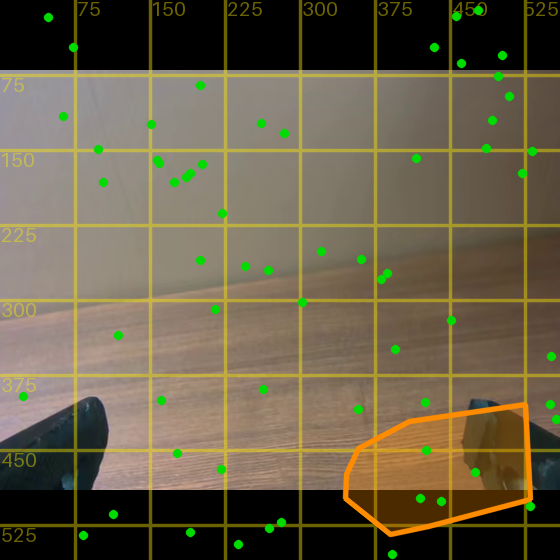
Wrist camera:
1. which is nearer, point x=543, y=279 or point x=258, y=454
point x=258, y=454
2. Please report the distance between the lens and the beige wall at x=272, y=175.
approximately 58.3 centimetres
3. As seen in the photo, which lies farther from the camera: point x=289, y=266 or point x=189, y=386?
point x=289, y=266
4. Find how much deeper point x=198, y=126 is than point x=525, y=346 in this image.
approximately 17.2 centimetres
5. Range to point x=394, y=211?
approximately 61.1 centimetres
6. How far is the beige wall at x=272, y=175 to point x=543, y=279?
approximately 41.0 centimetres
